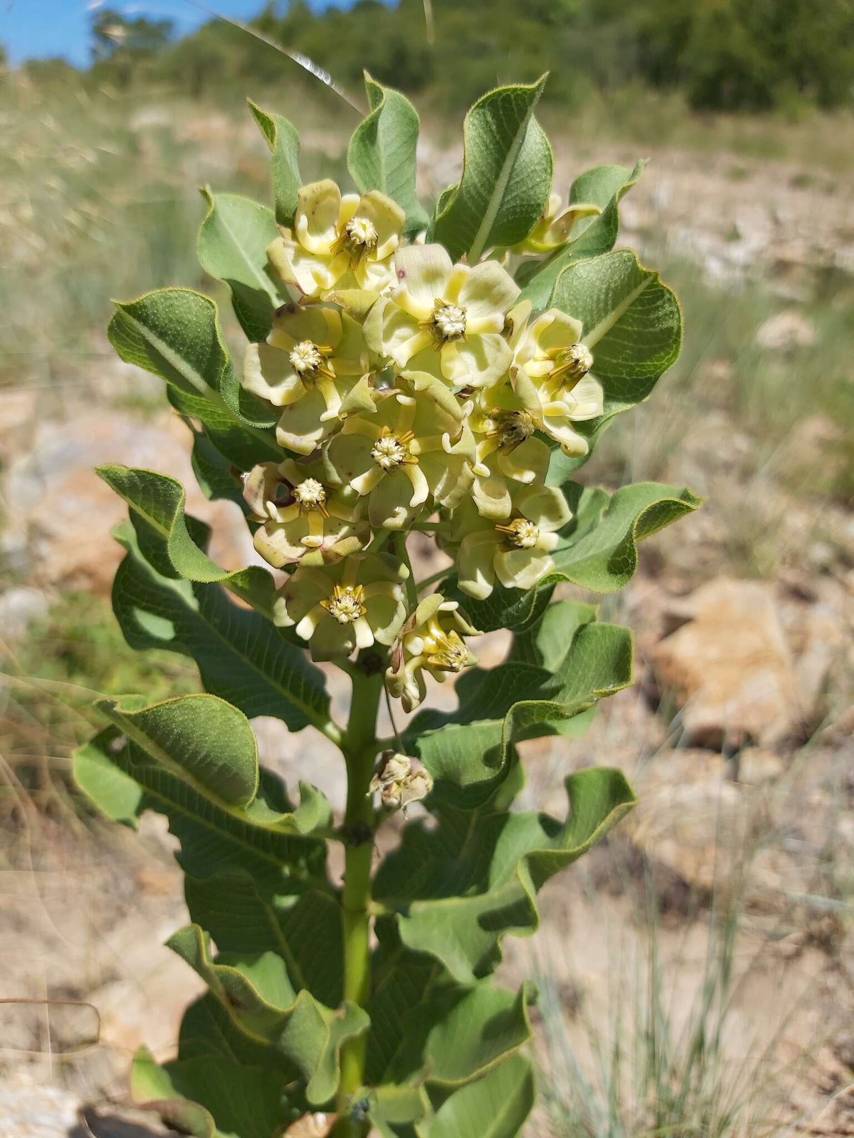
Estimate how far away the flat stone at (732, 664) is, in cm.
58.5
